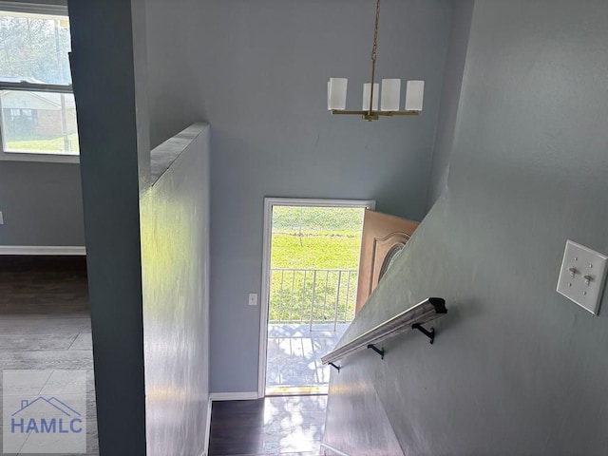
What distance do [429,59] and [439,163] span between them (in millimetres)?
931

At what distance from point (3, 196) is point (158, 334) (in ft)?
10.8

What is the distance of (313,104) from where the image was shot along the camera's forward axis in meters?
3.61

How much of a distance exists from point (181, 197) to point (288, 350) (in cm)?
387

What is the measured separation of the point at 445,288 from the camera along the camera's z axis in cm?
122

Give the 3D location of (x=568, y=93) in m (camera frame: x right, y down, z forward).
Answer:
(0.50, -0.25, 0.75)

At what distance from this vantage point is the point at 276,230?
15.8 feet

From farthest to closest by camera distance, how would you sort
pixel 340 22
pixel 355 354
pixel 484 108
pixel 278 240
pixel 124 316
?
pixel 278 240
pixel 340 22
pixel 355 354
pixel 484 108
pixel 124 316

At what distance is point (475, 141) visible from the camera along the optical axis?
111 centimetres

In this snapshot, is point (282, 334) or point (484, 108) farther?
point (282, 334)

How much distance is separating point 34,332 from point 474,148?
228 cm

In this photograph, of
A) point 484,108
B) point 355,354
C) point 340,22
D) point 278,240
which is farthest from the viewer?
point 278,240

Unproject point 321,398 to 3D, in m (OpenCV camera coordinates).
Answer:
(0.19, 1.88, 4.44)

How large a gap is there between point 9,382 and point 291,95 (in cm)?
284

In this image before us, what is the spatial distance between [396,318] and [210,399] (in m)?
3.40

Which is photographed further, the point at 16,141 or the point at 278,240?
the point at 278,240

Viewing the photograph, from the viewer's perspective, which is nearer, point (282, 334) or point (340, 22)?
point (340, 22)

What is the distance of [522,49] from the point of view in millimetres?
922

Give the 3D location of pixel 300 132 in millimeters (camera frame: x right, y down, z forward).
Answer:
(-30, -871, 3678)

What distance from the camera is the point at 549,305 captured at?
2.56 feet

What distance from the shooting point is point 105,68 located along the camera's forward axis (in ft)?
2.43

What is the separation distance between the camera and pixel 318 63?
3510 mm

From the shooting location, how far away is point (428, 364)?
1297 mm
